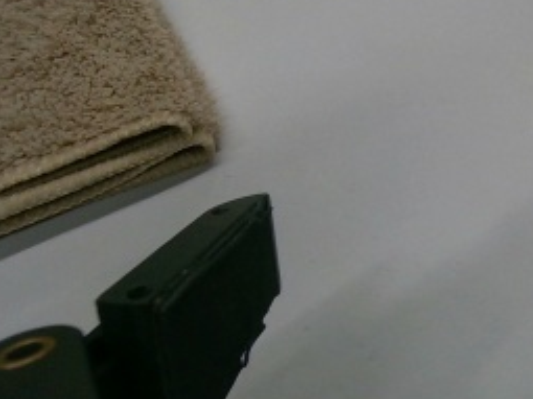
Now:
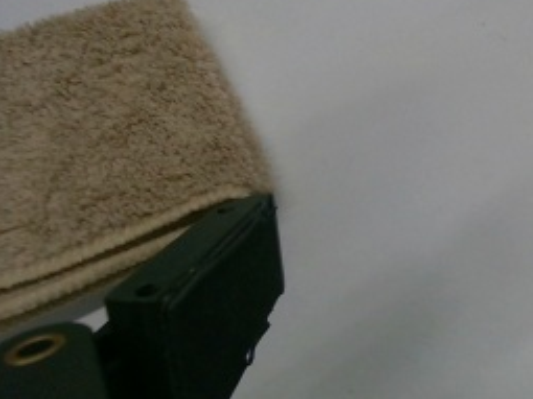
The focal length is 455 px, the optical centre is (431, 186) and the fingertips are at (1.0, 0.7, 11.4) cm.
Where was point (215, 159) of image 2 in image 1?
[150, 89]
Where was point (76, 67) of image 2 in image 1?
out of view
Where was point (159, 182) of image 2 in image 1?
[85, 112]
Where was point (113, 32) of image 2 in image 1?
out of view
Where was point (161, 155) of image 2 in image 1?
[89, 86]
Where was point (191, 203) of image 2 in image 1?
[121, 130]
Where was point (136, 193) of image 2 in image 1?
[57, 122]
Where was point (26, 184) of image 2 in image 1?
out of view
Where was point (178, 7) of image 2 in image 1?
out of view
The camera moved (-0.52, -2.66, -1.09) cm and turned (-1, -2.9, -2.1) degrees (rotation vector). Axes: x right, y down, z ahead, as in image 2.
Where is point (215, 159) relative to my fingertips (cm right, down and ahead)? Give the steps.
In image 1: (150, 89)
Lens distortion: small
Corrected for the turn = (150, 89) rotated by (1, 2.9, 2.1) degrees = (184, 74)
Parallax in y = 74 − 159 = -85 px
Pixels from centre = 74 − 186 = -112 px
Depth = (focal length × move down − pixels from centre × move ahead) / parallax = (455 × (-2.66) − (-112) × (-1.09)) / (-85) = (-1210.3 − 122.08) / (-85) = -1332.38 / (-85) = 15.7 cm
Right of the camera = (x − centre x) × depth / focal length = (215 − 431) × 15.7 / 455 = -7.5 cm
Down from the camera = (y − centre y) × depth / focal length = (159 − 186) × 15.7 / 455 = -0.9 cm
Offset = (right, down, depth) − fingertips = (-7.5, -0.9, 15.7) − (1.0, 0.7, 11.4) = (-8.5, -1.6, 4.3) cm
Would closing now pinch that exact spot? no
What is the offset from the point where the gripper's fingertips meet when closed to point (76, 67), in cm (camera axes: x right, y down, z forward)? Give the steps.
In image 1: out of view, so can't triangulate
Depth by eye ≈ 17.7 cm
Right of the camera ≈ -14.0 cm
Down from the camera ≈ -4.7 cm
Offset = (right, down, depth) − fingertips = (-14.0, -4.7, 17.7) − (1.0, 0.7, 11.4) = (-15.0, -5.4, 6.3) cm
Would closing now pinch that exact spot? no
